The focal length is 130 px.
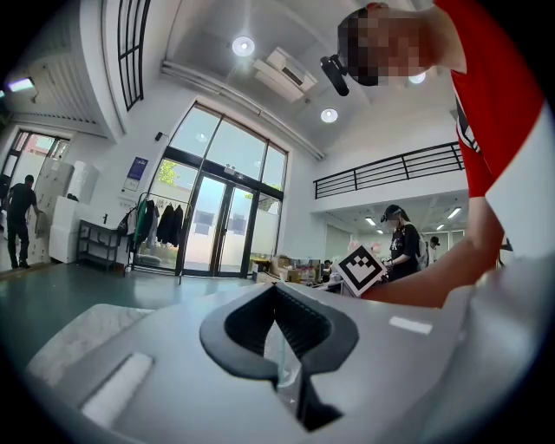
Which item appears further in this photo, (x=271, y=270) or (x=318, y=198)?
(x=318, y=198)

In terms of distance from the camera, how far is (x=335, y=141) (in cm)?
446.5

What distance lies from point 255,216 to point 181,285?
2.398 m

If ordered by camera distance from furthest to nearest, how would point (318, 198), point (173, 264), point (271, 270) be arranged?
1. point (318, 198)
2. point (271, 270)
3. point (173, 264)

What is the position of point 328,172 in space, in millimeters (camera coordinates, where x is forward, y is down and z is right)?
(4554, -1809, 1982)

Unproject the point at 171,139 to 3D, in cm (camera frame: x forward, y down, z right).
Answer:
(225.8, -187.8, -240.4)

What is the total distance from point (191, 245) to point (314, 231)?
157.53 inches

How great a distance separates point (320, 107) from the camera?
369.4cm

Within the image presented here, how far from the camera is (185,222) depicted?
246.3 centimetres

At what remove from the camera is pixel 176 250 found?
2.381m

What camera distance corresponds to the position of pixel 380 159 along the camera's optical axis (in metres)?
3.093

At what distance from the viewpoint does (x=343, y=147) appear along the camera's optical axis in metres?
4.153

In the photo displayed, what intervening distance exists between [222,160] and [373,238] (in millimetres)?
7754

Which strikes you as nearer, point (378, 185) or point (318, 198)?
point (378, 185)

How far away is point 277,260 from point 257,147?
351.7cm

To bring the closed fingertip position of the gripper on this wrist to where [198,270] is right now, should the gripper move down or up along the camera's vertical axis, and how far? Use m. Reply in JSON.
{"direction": "down", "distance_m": 1.096}

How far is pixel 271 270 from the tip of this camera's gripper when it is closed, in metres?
3.530

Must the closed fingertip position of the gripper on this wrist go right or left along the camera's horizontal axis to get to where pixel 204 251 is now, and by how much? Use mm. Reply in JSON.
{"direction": "left", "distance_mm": 1640}

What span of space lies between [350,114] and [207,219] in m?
5.931

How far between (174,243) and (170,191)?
3.801 ft

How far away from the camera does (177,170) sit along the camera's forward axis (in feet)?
7.994

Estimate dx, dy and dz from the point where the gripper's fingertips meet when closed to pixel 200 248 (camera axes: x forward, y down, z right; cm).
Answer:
(259.4, 58.9, -169.9)

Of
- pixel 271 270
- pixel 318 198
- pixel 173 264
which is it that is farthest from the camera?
pixel 318 198

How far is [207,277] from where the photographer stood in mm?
2700

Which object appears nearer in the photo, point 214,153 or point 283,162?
point 214,153

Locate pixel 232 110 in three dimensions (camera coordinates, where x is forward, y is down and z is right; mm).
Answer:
(3009, -3154, -1219)

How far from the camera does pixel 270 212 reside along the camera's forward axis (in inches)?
157.67
